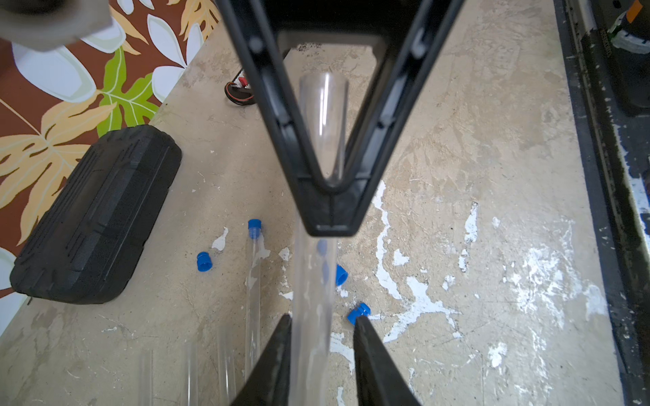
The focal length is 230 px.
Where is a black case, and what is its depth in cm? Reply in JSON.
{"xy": [95, 217], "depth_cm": 29.2}
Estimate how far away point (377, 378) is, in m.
0.064
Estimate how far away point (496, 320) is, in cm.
18.9
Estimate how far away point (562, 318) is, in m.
0.178
